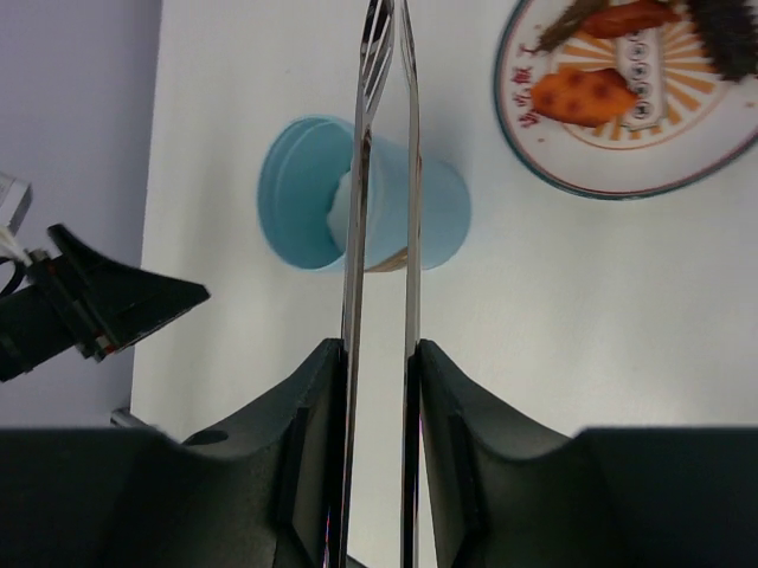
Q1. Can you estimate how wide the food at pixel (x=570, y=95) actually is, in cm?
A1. About 3.9cm.

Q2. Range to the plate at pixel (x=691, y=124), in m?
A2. About 0.314m.

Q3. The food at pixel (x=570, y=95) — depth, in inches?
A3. About 13.3in.

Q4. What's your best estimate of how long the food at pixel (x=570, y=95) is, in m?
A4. About 0.073m.

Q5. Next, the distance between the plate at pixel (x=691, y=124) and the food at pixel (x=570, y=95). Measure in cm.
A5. About 8.3cm.

